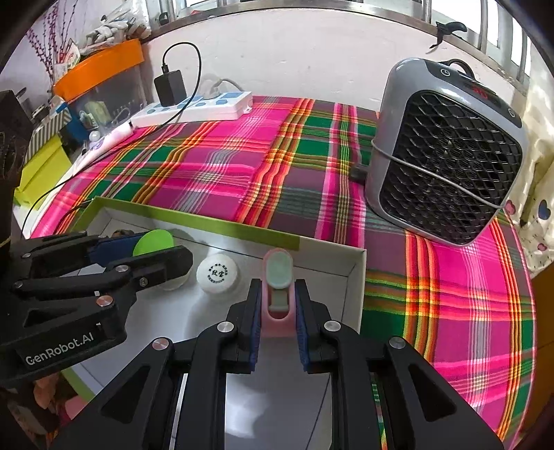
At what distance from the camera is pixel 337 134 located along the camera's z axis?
0.253 meters

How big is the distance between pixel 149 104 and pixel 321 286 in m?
0.645

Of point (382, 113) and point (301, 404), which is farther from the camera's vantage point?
point (382, 113)

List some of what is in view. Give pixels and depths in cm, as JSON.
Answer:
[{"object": "black grille", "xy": [446, 156], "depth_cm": 9.2}]

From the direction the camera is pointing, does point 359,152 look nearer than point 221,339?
No

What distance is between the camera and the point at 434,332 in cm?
10.6

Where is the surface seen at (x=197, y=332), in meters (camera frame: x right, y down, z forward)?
(-0.050, 0.064, 0.118)

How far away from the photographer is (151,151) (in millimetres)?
257

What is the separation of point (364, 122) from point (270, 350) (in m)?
0.324

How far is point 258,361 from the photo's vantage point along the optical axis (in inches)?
4.23

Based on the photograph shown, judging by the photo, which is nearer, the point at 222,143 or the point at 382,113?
the point at 382,113

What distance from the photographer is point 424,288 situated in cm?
12.5

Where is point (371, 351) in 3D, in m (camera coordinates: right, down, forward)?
(0.036, 0.045, 0.065)

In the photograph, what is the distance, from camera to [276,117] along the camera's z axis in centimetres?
28.8

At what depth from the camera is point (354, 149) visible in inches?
9.10

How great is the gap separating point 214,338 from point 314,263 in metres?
0.080

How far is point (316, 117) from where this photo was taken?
28.8 centimetres
